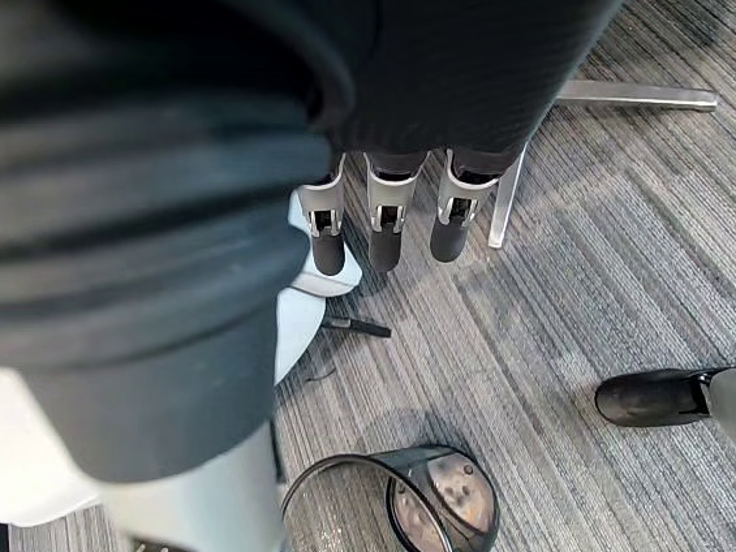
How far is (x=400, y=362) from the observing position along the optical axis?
2.178 feet

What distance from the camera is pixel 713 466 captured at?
449mm

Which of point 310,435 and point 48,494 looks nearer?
point 48,494

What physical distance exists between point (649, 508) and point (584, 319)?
0.24 m

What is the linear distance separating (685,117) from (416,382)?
1.719 ft

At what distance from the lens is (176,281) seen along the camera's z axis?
0.05m

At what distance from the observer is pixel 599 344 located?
1.722 ft

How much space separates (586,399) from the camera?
521mm

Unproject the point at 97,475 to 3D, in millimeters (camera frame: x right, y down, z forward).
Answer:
(-43, 32, 61)

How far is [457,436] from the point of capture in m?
0.59

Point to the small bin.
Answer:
(409, 510)

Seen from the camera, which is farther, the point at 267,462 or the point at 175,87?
the point at 267,462

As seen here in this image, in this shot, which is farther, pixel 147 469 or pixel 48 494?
pixel 48 494

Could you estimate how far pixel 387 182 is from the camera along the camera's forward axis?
0.434 feet

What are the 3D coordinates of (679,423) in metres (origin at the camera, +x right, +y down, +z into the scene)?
(0.368, 0.176, 0.462)

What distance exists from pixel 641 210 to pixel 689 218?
0.05m

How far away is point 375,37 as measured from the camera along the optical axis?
53 mm

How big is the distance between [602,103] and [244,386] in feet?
2.09
